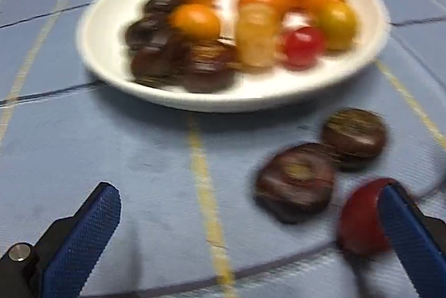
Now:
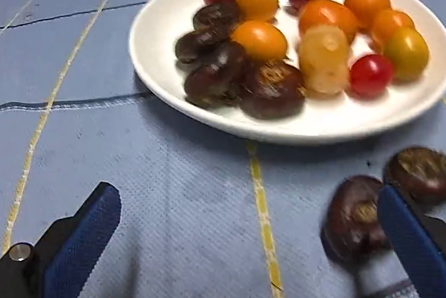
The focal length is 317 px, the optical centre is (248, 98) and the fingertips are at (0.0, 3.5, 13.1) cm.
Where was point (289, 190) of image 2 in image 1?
[226, 155]
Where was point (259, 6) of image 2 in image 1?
out of view
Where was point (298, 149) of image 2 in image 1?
[233, 116]
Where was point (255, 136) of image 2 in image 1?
[192, 107]
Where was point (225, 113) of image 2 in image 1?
[165, 90]
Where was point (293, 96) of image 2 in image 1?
[226, 69]
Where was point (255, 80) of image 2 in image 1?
[192, 58]
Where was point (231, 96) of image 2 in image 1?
[171, 74]
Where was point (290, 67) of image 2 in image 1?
[225, 45]
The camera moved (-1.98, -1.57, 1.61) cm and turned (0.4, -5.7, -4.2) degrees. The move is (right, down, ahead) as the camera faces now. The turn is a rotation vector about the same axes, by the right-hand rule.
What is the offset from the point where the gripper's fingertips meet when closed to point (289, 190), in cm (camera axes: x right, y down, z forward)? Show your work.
In image 1: (226, 155)
Lens distortion: small
Without the rotation = (226, 155) rotated by (-0.4, 5.7, 4.2) degrees = (253, 157)
Shift in x = 253 - 289 = -36 px
Pixels from centre = 253 - 248 = 5 px
Depth = (focal length · move right - pixels from centre · move ahead) / shift = (317 · (-1.98) - 5 · 1.61) / (-36) = (-627.66 - 8.05) / (-36) = -635.71 / (-36) = 17.7 cm
Right of the camera ≈ 2.4 cm
Down from the camera ≈ 5.3 cm
Offset = (right, down, depth) - fingertips = (2.4, 5.3, 17.7) - (0.0, 3.5, 13.1) = (2.4, 1.8, 4.6) cm
If I closed now, would that point be between the fingertips? no
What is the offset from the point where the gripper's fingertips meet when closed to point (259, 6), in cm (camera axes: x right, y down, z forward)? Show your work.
In image 1: out of view, so can't triangulate
Depth ≈ 26.2 cm
Right of the camera ≈ 1.0 cm
Down from the camera ≈ -7.8 cm
Offset = (right, down, depth) - fingertips = (1.0, -7.8, 26.2) - (0.0, 3.5, 13.1) = (1.0, -11.3, 13.1) cm
If I closed now, would that point be between the fingertips? no
